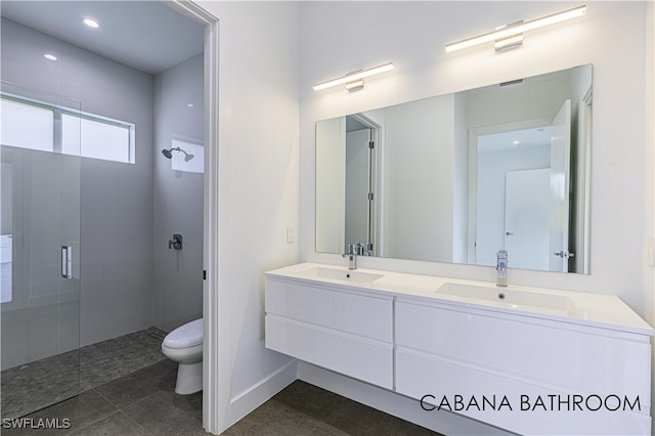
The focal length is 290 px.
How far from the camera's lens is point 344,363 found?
5.30ft

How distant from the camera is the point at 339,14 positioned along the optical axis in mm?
2152

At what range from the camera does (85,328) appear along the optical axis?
8.95ft

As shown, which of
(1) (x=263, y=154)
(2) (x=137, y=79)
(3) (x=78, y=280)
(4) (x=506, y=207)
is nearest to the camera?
(4) (x=506, y=207)

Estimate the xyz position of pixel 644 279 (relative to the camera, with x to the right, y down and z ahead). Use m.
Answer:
(1.40, 0.27, 1.29)

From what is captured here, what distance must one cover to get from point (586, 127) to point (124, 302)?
3931 mm

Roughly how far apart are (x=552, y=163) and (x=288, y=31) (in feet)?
6.52

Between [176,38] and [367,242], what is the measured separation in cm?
241

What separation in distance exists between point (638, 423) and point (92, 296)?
12.3 feet

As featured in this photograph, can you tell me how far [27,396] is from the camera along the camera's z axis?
197 centimetres

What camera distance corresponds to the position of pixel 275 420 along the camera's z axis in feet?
5.95

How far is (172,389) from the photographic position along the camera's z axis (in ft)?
6.99

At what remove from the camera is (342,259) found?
2.19 meters

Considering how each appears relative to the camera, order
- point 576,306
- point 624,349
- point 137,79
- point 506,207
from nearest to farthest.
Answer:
point 624,349, point 576,306, point 506,207, point 137,79

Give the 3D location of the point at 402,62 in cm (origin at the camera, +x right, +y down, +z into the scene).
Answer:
(49, -101, 191)

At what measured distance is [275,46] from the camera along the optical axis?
212 cm

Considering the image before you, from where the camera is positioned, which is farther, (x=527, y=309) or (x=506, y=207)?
(x=506, y=207)

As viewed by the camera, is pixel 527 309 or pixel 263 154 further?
pixel 263 154

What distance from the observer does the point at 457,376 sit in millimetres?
1296

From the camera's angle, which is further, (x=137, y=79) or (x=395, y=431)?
(x=137, y=79)

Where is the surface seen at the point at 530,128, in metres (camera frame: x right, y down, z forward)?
(1.10, -0.48, 1.58)

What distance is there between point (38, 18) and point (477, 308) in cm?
361

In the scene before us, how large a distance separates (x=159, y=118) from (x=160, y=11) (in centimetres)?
120
